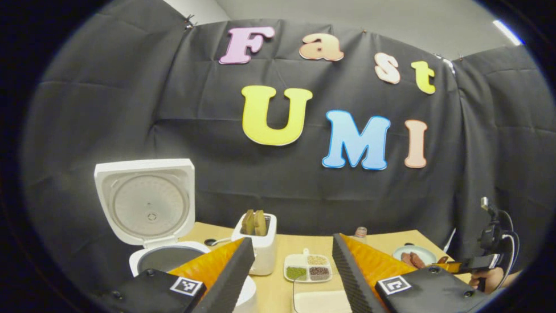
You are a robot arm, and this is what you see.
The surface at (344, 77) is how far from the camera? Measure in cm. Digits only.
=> 89.2
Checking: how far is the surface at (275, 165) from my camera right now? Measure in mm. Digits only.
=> 939
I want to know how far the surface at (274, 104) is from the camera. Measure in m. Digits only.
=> 0.922
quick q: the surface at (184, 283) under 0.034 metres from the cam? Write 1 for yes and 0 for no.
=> 0
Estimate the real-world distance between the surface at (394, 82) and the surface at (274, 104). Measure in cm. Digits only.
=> 75.2
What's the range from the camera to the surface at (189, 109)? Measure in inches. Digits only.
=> 36.0
